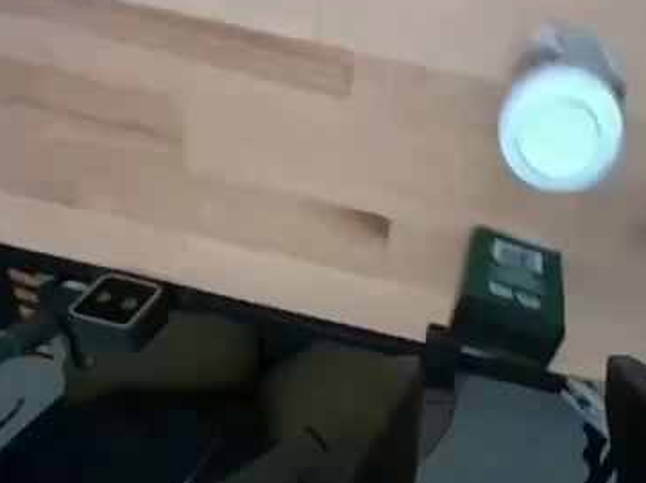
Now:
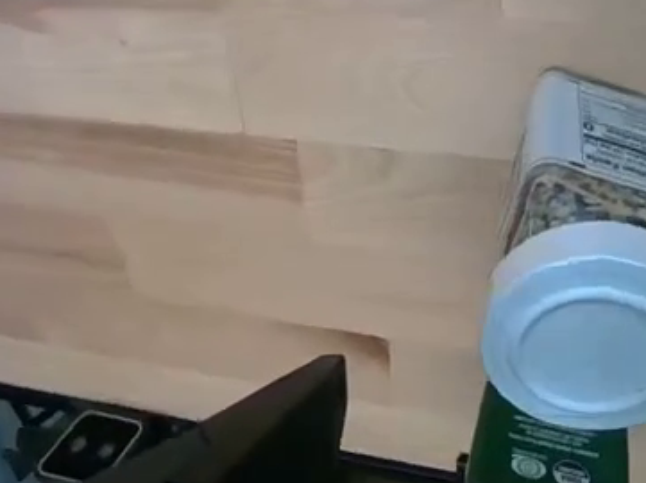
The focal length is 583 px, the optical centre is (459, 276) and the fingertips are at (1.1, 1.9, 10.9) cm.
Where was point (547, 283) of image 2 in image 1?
[545, 87]
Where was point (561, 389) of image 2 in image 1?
[539, 156]
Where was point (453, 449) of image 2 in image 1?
[424, 321]
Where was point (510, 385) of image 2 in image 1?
[513, 155]
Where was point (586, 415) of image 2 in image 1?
[549, 178]
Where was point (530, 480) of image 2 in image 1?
[502, 297]
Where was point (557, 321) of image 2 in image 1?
[546, 113]
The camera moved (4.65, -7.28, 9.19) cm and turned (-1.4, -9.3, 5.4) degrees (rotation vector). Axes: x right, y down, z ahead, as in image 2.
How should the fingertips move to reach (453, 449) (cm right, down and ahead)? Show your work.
Same point in image 1: (424, 321)
Lens distortion: small
Without the rotation = (424, 321) rotated by (1.4, 9.3, -5.4) degrees = (522, 305)
Disparity in y = 305 − 449 = -144 px
Pixels from centre = 305 − 276 = 29 px
Depth = (focal length × move down − pixels from centre × move ahead) / disparity = (583 × (-7.28) − 29 × 9.19) / (-144) = (-4244.24 − 266.51) / (-144) = -4510.75 / (-144) = 31.3 cm
Right of the camera = (x − centre x) × depth / focal length = (453 − 459) × 31.3 / 583 = -0.3 cm
Down from the camera = (y − centre y) × depth / focal length = (449 − 276) × 31.3 / 583 = 9.3 cm
From the fingertips = (right, down, depth) − fingertips = (-0.3, 9.3, 31.3) − (1.1, 1.9, 10.9) = (-1.4, 7.4, 20.4) cm
Between the fingers? no
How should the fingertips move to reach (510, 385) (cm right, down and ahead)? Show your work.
Same point in image 1: (513, 155)
Lens distortion: small
Without the rotation = (513, 155) rotated by (1.4, 9.3, -5.4) degrees = (598, 127)
Disparity in y = 127 − 385 = -258 px
Pixels from centre = 127 − 276 = -149 px
Depth = (focal length × move down − pixels from centre × move ahead) / disparity = (583 × (-7.28) − (-149) × 9.19) / (-258) = (-4244.24 − (-1369.31)) / (-258) = -2874.93 / (-258) = 11.1 cm
Right of the camera = (x − centre x) × depth / focal length = (510 − 459) × 11.1 / 583 = 1.0 cm
Down from the camera = (y − centre y) × depth / focal length = (385 − 276) × 11.1 / 583 = 2.1 cm
From the fingertips = (right, down, depth) − fingertips = (1.0, 2.1, 11.1) − (1.1, 1.9, 10.9) = (-0.1, 0.2, 0.2) cm
Between the fingers? yes
